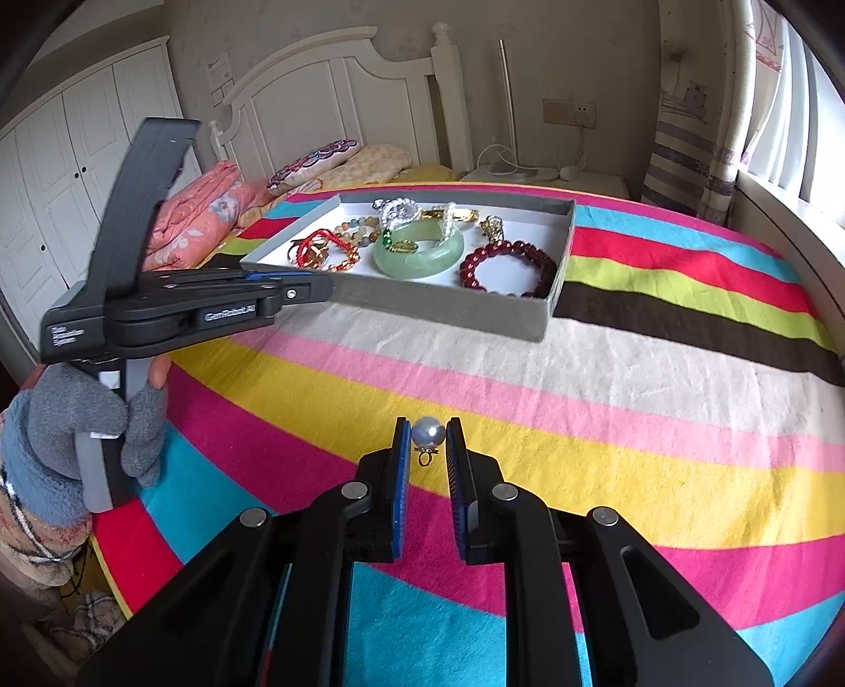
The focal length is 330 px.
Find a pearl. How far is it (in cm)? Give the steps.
Position in the image: (426, 433)
Opposite edges: (416, 420), (438, 445)
Size in pixels = sqrt((438 - 416)^2 + (445 - 420)^2) = 33 px
Actual size ≈ 1.2 cm
Depth = focal length * actual size / size in pixels = 330 * 1.2 / 33 = 12.0 cm
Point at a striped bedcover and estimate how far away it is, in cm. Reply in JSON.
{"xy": [679, 397], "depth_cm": 13.9}
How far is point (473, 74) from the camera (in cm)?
78.4
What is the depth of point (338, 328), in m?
0.227
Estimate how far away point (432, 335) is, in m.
0.206
